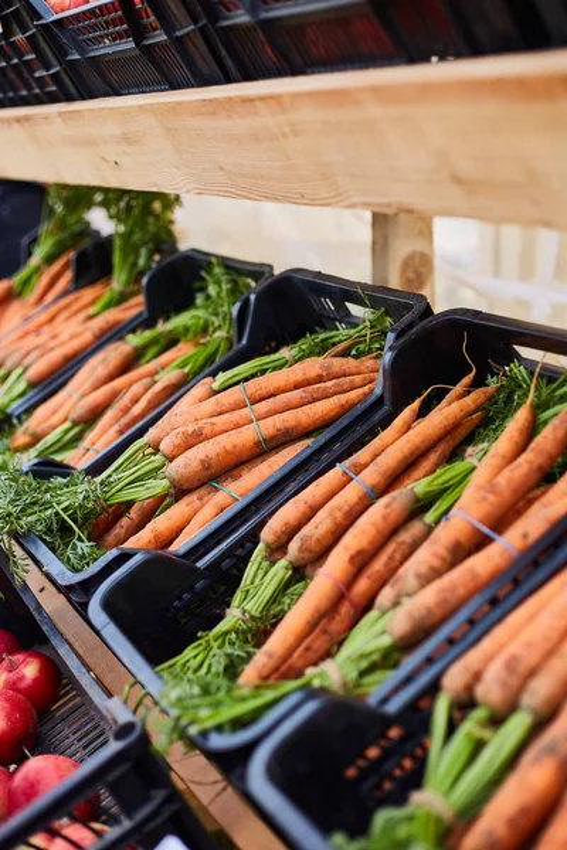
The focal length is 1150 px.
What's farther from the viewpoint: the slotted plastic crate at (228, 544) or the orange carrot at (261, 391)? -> the orange carrot
